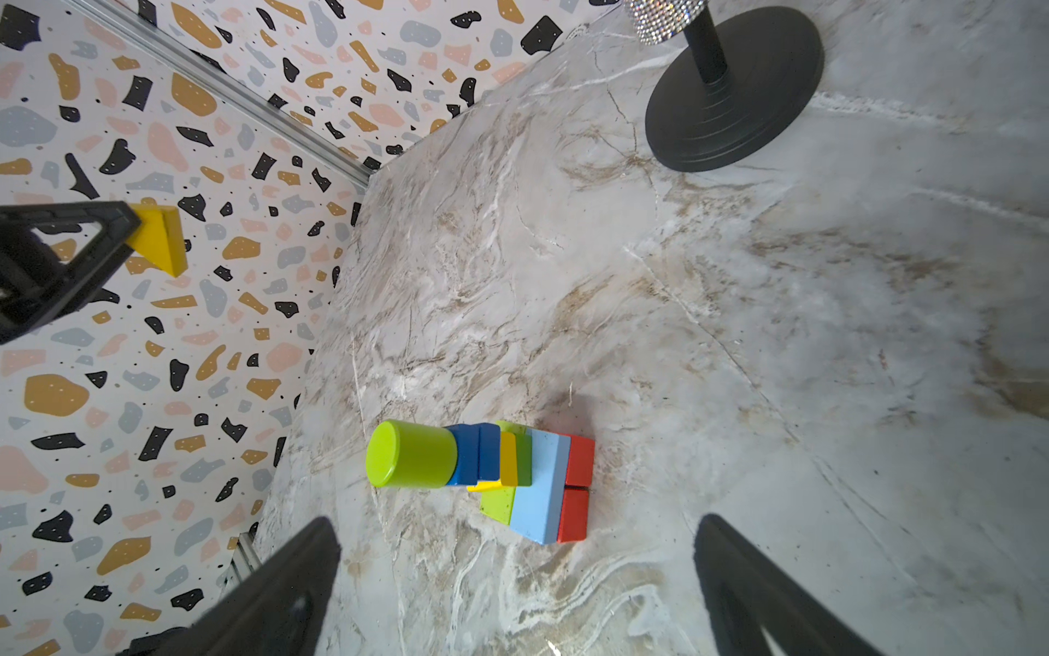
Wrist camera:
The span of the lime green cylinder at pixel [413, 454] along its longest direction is 4.5 centimeters.
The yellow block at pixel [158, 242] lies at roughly 23.9 centimeters from the camera.
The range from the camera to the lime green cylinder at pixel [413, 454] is 17.9 centimeters.
